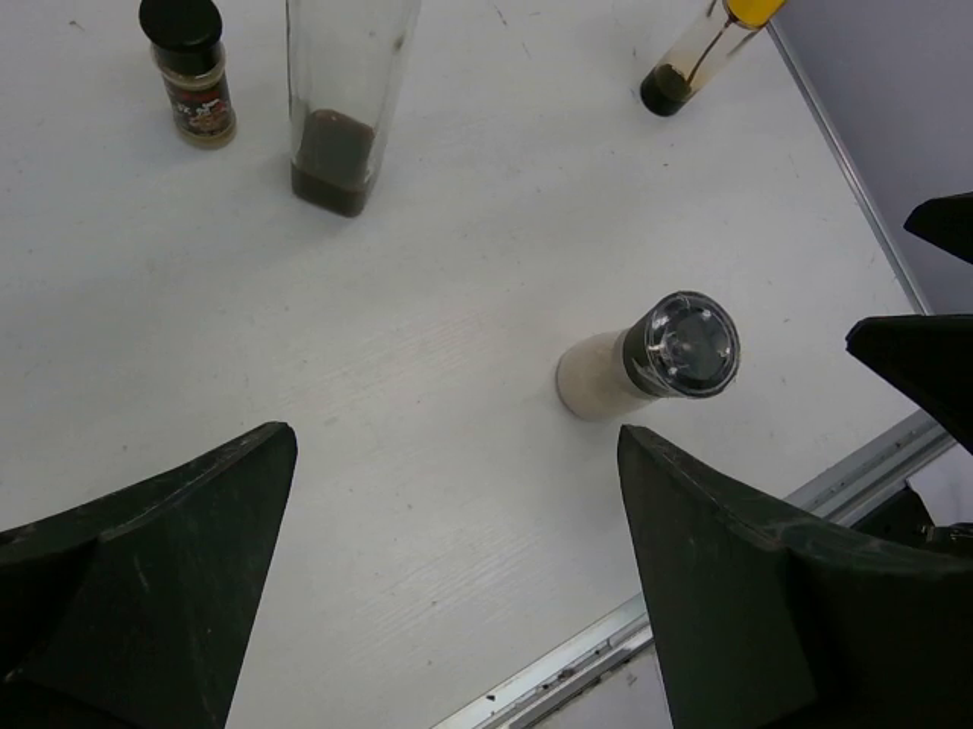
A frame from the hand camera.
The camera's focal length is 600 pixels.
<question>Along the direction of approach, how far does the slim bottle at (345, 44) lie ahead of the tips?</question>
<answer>About 20.5 cm.</answer>
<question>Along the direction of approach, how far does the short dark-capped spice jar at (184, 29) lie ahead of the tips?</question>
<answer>About 26.2 cm.</answer>
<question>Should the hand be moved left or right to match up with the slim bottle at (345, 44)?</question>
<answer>Left, judging by the image.</answer>
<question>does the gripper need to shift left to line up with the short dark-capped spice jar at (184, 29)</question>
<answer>Yes</answer>
